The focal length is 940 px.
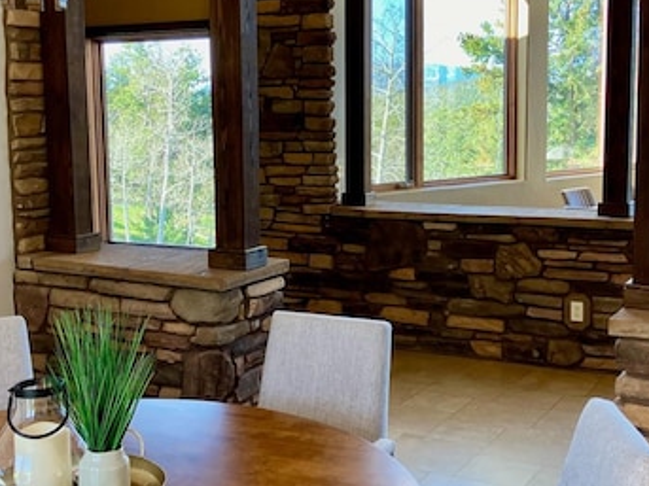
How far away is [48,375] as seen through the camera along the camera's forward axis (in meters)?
1.88

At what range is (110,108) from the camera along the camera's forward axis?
6080mm

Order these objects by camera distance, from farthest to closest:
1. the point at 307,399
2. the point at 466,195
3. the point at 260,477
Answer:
the point at 466,195, the point at 307,399, the point at 260,477

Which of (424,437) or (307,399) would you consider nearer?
(307,399)

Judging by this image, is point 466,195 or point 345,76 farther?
point 466,195

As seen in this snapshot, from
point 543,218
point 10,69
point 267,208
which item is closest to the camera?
point 10,69

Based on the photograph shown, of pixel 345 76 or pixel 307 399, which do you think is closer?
pixel 307 399

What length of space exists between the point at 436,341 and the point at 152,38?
8.53ft

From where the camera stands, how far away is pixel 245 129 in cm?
379

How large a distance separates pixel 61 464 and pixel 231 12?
2.34m

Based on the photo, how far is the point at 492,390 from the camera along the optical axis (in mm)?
4968

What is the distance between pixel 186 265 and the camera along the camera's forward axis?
3.91m

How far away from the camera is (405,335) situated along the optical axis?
5815 mm

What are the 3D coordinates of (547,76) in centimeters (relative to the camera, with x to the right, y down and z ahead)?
(196, -146, 828)

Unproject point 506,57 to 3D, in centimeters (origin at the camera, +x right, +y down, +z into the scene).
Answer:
(155, -159, 804)

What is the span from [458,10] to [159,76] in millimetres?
2891

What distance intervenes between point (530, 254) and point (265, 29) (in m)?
2.21

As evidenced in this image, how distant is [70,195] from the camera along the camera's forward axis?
424 centimetres

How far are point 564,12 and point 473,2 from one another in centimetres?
118

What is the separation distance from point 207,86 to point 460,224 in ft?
5.81

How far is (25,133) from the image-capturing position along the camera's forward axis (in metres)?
4.20

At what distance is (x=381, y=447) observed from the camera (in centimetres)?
244

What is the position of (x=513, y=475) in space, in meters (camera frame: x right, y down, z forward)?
(0.76, 0.94, 3.82)
